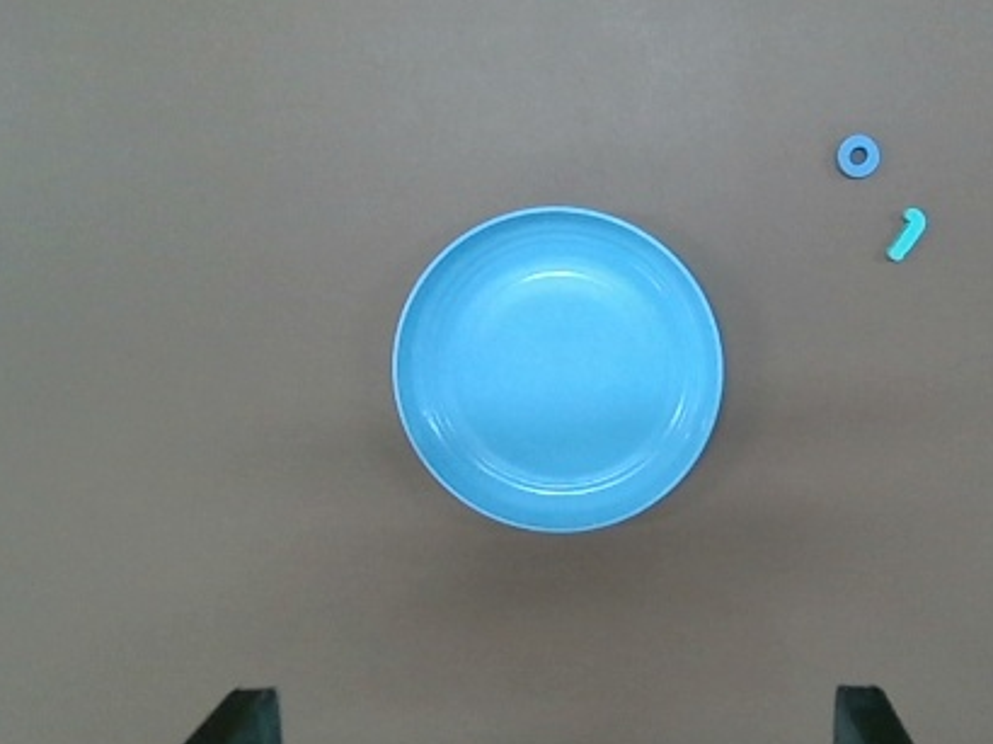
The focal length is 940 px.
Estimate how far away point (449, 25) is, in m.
0.556
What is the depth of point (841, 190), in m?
0.570
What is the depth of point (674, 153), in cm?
56.7
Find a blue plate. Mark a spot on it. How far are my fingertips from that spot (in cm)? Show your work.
Where the fingertips would meet: pixel (561, 707), depth ≈ 16.4 cm
Blue plate: pixel (555, 352), depth ≈ 58.1 cm
Forward = object depth − fingertip depth = 58.1 − 16.4 = 41.7 cm
Right of the fingertips ≈ -2.9 cm
Down from the fingertips ≈ -6.2 cm
Straight-line distance = √(forward² + right² + down²) = √(41.7² + (-2.9)² + (-6.2)²) = 42.3 cm
